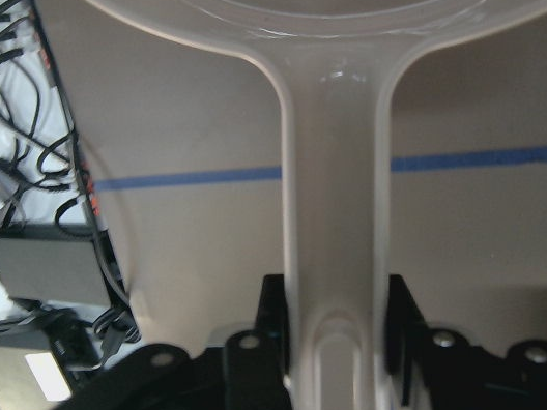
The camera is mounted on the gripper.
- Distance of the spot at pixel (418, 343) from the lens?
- From where the picture was taken, the spot at pixel (418, 343) is about 11.0 cm away.
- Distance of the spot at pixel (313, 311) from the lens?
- From where the picture was taken, the spot at pixel (313, 311) is about 14.5 cm away.
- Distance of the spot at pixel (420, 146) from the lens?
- From where the picture was taken, the spot at pixel (420, 146) is about 31.7 cm away.
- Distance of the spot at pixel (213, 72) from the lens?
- From where the picture was taken, the spot at pixel (213, 72) is about 36.2 cm away.
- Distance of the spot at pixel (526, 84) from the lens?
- From where the picture was taken, the spot at pixel (526, 84) is about 27.5 cm away.
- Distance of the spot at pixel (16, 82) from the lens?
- From where the picture was taken, the spot at pixel (16, 82) is about 47.6 cm away.
